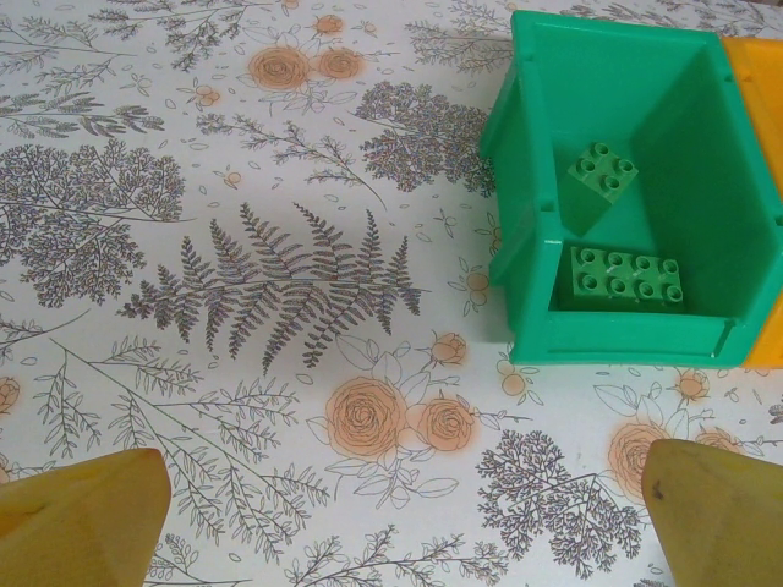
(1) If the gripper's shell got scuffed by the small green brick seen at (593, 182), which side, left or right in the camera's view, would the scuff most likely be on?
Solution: right
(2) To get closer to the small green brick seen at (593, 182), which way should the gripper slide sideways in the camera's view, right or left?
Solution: right
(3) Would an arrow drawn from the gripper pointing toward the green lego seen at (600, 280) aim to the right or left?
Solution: right
